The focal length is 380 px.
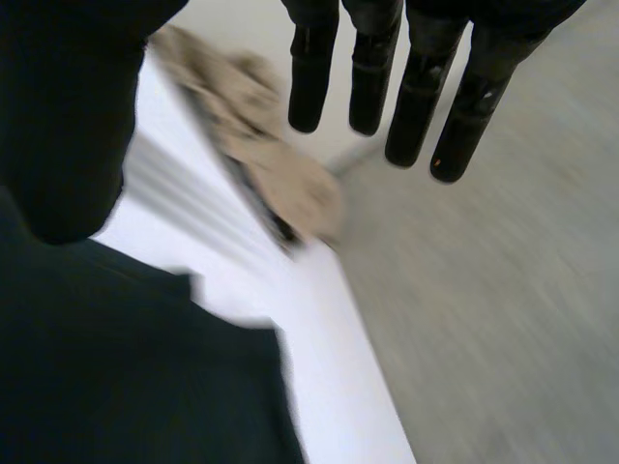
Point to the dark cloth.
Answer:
(127, 378)

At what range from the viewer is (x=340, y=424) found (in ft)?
1.238

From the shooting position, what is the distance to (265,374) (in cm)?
30.0

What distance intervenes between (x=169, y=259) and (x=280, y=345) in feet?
0.415

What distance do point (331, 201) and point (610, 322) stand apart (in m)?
0.460

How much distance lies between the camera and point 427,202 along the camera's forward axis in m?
0.731

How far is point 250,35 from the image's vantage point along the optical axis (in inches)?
22.35

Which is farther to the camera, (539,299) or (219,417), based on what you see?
(539,299)

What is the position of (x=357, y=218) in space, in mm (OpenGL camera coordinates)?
(108, 21, -806)

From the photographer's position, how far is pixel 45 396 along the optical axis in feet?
0.520

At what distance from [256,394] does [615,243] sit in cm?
53.9

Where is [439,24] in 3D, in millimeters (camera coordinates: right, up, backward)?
(32, 49, -91)

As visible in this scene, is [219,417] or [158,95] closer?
[219,417]

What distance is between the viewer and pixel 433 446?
1.718 feet

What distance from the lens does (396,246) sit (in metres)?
0.719

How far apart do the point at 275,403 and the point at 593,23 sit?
892 mm

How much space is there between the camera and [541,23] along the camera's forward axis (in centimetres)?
7.8

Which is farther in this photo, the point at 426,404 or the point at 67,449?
the point at 426,404
